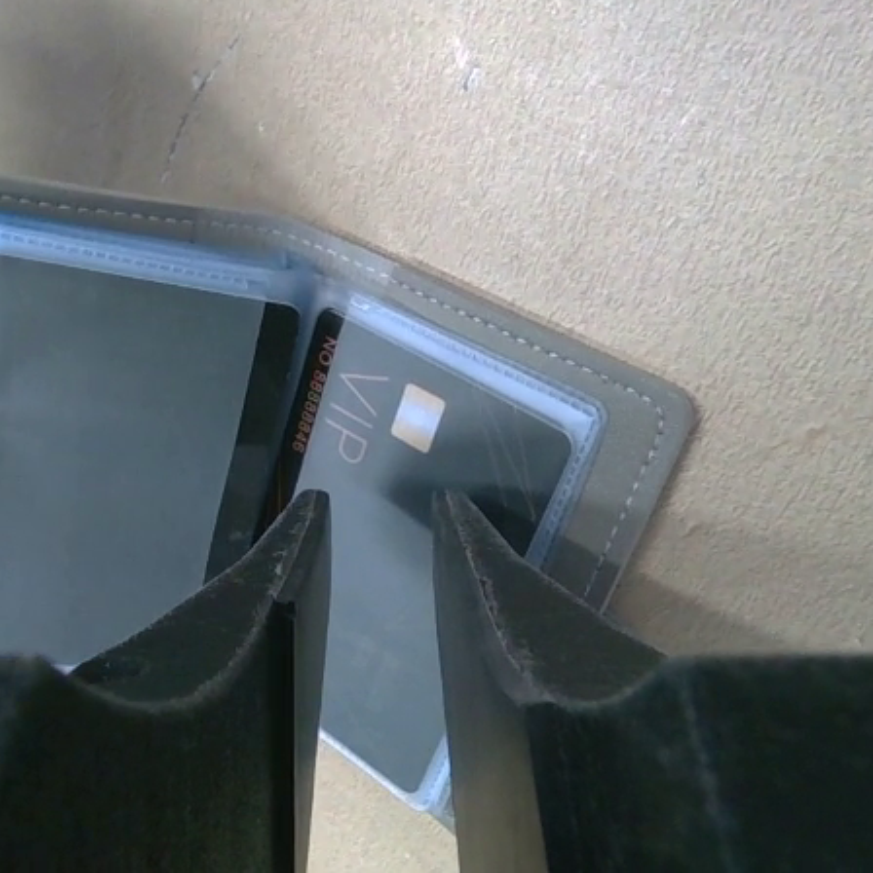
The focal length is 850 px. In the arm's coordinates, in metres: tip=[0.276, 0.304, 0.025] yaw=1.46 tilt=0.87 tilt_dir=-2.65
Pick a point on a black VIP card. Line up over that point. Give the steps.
Black VIP card: at (400, 433)
Going straight down, the gripper lands at: (410, 492)
Gap right in the image ≈ -0.002 m
Gap up in the image ≈ 0.011 m
Image right, in the arm's axes = (cos(yaw), sin(yaw)) = (cos(1.46), sin(1.46)) = (0.111, 0.994)
Image up, in the arm's axes = (-sin(yaw), cos(yaw)) = (-0.994, 0.111)
Move = gap right × image right + gap up × image up = -0.002 × (0.111, 0.994) + 0.011 × (-0.994, 0.111) = (-0.011, -0.001) m
Goal = tip + move = (0.276, 0.304) + (-0.011, -0.001) = (0.265, 0.303) m
Length of the move = √((-0.011)² + (-0.001)²) = 0.011 m
Lined up before moving (within 0.02 m)? 0.011 < 0.02, so yes
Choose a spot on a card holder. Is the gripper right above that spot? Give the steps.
Card holder: at (439, 394)
Going straight down, the gripper lands at: (410, 492)
Gap right in the image ≈ 0.005 m
Gap up in the image ≈ 0.019 m
Image right, in the arm's axes = (cos(yaw), sin(yaw)) = (cos(1.46), sin(1.46)) = (0.111, 0.994)
Image up, in the arm's axes = (-sin(yaw), cos(yaw)) = (-0.994, 0.111)
Move = gap right × image right + gap up × image up = 0.005 × (0.111, 0.994) + 0.019 × (-0.994, 0.111) = (-0.018, 0.007) m
Goal = tip + move = (0.276, 0.304) + (-0.018, 0.007) = (0.258, 0.311) m
Length of the move = √((-0.018)² + 0.007²) = 0.019 m
Lined up (within 0.02 m)? 0.019 < 0.02, so yes
